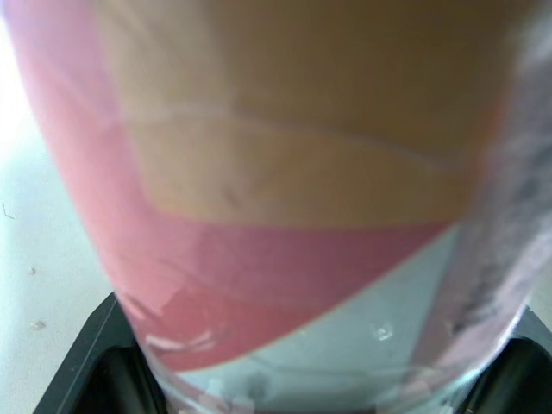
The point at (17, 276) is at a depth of 11.4 centimeters.
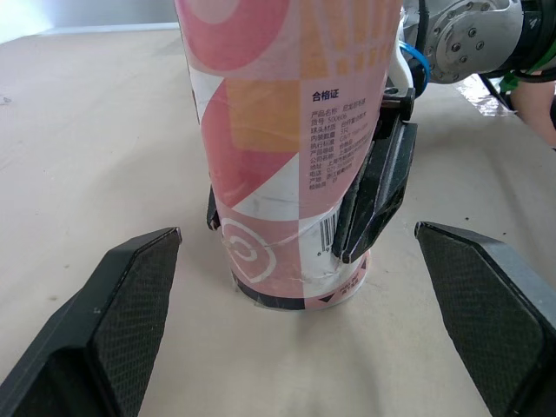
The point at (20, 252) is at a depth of 16.7 centimeters.
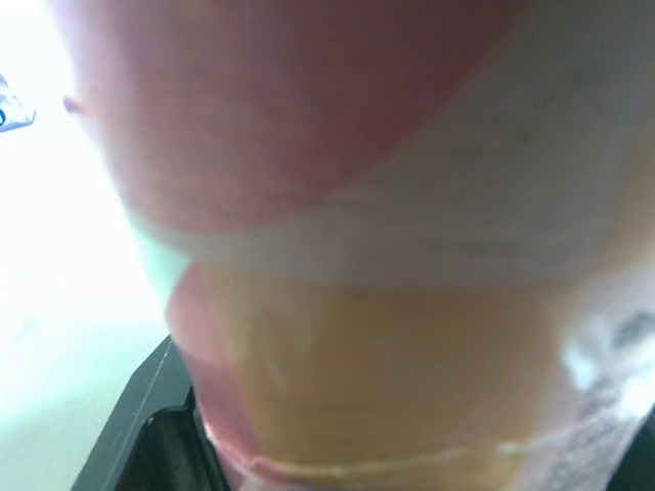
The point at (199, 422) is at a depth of 6.2 centimeters.
